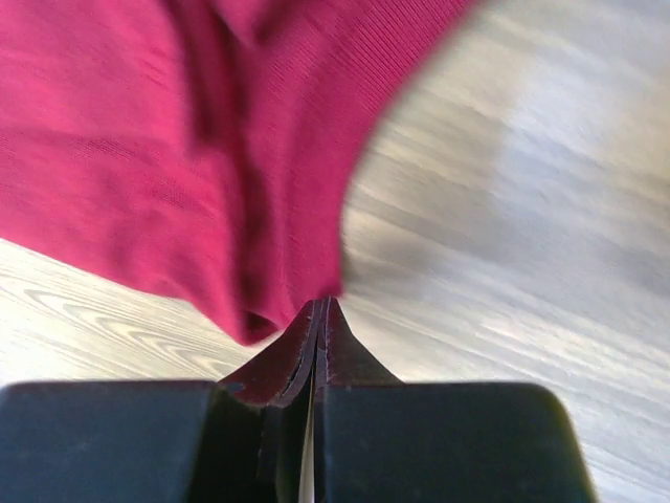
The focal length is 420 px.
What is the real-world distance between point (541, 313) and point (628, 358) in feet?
0.12

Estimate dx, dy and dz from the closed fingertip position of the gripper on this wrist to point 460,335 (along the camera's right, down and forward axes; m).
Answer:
(0.053, 0.012, 0.010)

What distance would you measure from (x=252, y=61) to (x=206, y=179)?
4.2cm

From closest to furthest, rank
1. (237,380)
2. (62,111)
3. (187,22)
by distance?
1. (237,380)
2. (187,22)
3. (62,111)

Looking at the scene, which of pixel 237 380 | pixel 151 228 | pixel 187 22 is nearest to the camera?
pixel 237 380

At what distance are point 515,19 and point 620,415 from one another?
0.529 feet

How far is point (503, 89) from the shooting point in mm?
98

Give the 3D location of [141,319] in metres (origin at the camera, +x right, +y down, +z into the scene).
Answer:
(-0.099, 0.033, 0.210)

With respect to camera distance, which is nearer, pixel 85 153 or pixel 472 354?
pixel 85 153

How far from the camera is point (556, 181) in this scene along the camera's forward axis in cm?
11.0

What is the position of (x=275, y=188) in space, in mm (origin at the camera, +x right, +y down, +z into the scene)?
(-20, -21, 133)

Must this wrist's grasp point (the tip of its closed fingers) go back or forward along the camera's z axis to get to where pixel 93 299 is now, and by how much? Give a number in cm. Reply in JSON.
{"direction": "forward", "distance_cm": 5.9}

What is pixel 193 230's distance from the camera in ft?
0.49

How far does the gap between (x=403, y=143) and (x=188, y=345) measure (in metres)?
0.16

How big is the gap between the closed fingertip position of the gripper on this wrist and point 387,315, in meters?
0.03

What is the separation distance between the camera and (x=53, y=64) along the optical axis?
0.12m

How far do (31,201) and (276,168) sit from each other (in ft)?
0.30

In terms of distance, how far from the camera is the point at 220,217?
142 mm

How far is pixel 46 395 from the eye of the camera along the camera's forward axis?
0.03 m

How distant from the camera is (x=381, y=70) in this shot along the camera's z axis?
0.10 m

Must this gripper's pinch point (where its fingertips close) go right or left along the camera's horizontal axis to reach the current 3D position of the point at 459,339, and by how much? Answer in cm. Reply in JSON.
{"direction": "right", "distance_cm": 5.3}

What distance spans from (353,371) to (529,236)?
7.4cm

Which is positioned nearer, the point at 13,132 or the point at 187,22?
the point at 187,22

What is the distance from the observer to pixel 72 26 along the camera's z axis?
0.11 metres

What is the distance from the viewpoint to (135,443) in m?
0.03

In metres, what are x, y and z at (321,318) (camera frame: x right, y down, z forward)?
(-0.004, 0.018, 0.120)

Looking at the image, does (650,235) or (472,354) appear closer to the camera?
(650,235)
